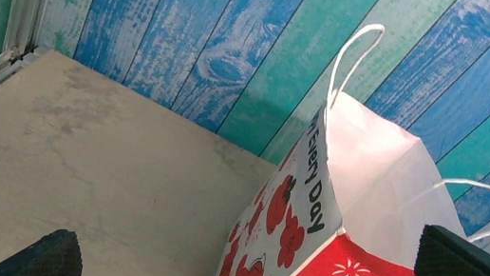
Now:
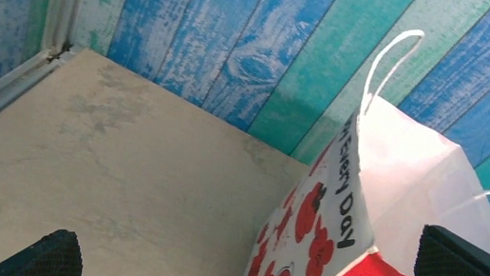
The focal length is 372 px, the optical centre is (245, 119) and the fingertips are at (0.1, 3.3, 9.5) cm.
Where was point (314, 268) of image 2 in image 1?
[286, 256]
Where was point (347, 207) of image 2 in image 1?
[316, 195]
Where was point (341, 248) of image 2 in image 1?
[311, 233]
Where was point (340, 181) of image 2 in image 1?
[309, 171]
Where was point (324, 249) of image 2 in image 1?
[295, 237]
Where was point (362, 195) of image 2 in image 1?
[330, 181]
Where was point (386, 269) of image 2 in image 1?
[354, 250]
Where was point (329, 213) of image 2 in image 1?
[299, 202]
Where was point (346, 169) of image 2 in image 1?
[314, 160]
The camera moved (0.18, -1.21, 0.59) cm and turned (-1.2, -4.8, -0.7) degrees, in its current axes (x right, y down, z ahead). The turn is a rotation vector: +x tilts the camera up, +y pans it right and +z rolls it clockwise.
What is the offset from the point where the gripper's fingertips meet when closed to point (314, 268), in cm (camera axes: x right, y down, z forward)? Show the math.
Match in image 1: (286, 256)
Lens distortion: small, but there's too little parallax to triangulate reliably
Depth ≈ 26.9 cm
Right of the camera = (x - centre x) · depth / focal length = (314 - 245) · 26.9 / 372 = 5.0 cm
Down from the camera = (y - centre y) · depth / focal length = (268 - 119) · 26.9 / 372 = 10.8 cm
Offset = (right, down, depth) - fingertips = (5.0, 10.8, 26.9) - (0.1, 3.3, 9.5) = (4.9, 7.5, 17.4) cm
If I closed now, would that point be between the fingertips? no
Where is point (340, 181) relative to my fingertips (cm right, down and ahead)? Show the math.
Match in image 1: (309, 171)
Lens distortion: small
With the camera's turn undone = (309, 171) rotated by (1.2, 4.8, 0.7) degrees = (341, 165)
Parallax in y = 165 - 181 = -16 px
Pixels from centre = 165 - 119 = 46 px
Depth = (focal length · move down - pixels from centre · move ahead) / parallax = (372 · (-1.21) - 46 · 0.59) / (-16) = (-450.12 - 27.14) / (-16) = -477.26 / (-16) = 29.8 cm
Right of the camera = (x - centre x) · depth / focal length = (340 - 245) · 29.8 / 372 = 7.6 cm
Down from the camera = (y - centre y) · depth / focal length = (181 - 119) · 29.8 / 372 = 5.0 cm
Offset = (right, down, depth) - fingertips = (7.6, 5.0, 29.8) - (0.1, 3.3, 9.5) = (7.5, 1.7, 20.3) cm
If I closed now, would that point be between the fingertips? no
